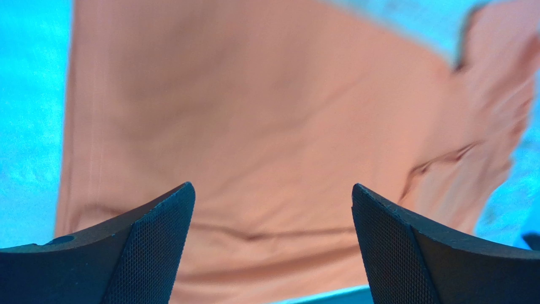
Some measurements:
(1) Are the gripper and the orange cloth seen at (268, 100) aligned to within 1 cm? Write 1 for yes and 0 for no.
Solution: 0
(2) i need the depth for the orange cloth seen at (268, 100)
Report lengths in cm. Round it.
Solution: 24 cm.
